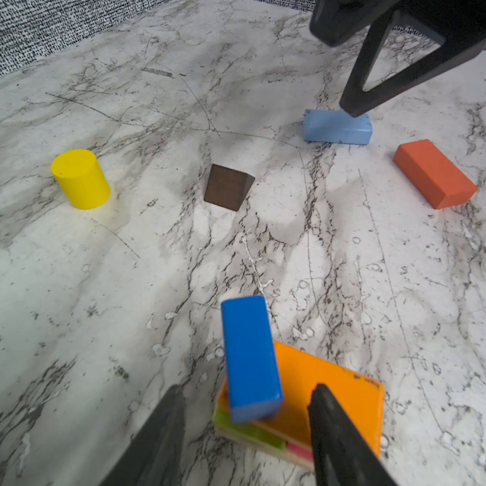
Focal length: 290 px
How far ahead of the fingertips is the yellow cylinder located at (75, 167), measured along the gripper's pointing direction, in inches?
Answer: 5.5
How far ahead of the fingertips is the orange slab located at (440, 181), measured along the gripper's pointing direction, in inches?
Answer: 5.9
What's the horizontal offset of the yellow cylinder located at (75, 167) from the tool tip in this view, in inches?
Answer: left 4.6
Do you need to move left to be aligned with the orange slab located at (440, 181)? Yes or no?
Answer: No.
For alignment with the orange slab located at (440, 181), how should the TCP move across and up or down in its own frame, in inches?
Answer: right 5.9 / up 1.0
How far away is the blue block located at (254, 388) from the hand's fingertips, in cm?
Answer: 1.9
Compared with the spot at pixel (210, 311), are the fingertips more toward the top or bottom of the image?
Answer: Bottom.
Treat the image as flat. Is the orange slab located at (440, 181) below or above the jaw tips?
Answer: Above.
